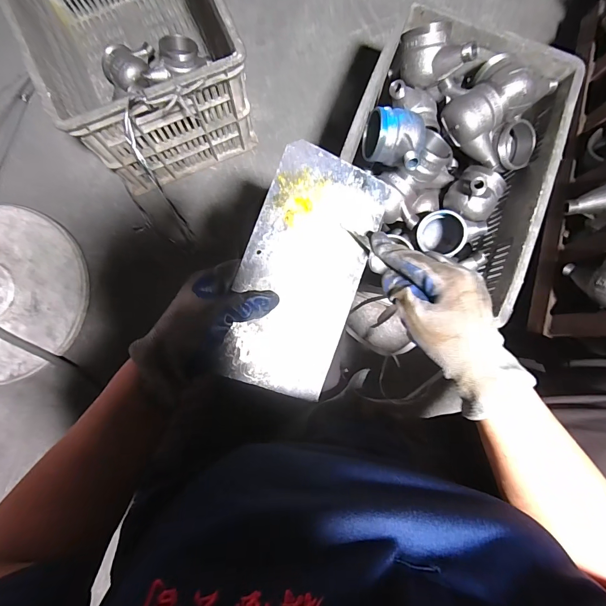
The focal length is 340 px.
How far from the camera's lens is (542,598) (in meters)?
0.167

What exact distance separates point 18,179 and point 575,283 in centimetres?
115.3

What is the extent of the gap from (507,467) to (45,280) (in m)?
0.861

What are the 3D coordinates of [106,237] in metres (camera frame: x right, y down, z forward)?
(-0.437, -0.146, 0.754)

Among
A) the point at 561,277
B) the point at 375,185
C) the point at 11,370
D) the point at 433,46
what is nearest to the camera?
the point at 375,185

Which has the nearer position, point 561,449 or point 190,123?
point 561,449

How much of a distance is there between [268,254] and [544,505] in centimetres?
29.8

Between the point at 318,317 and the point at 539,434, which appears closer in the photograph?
the point at 539,434

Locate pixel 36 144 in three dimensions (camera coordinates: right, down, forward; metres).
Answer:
(-0.598, -0.355, 0.763)

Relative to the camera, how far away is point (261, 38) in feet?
2.644

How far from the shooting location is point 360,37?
81.3 centimetres

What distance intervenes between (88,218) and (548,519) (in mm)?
900

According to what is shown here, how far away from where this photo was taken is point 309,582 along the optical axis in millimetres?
149

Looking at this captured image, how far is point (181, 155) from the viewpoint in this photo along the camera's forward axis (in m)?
0.709

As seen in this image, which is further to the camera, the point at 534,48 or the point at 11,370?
the point at 11,370

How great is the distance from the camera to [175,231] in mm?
776

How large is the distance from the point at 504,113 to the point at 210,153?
574 mm

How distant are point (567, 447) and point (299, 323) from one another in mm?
243

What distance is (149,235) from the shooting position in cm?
75.1

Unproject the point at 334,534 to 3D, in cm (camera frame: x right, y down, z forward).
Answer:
(1.6, 11.6, 17.0)

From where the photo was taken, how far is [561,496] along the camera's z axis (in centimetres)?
25.4

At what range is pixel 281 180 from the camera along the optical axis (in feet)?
1.069

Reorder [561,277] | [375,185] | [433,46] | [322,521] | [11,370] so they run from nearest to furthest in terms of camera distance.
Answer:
1. [322,521]
2. [375,185]
3. [433,46]
4. [561,277]
5. [11,370]
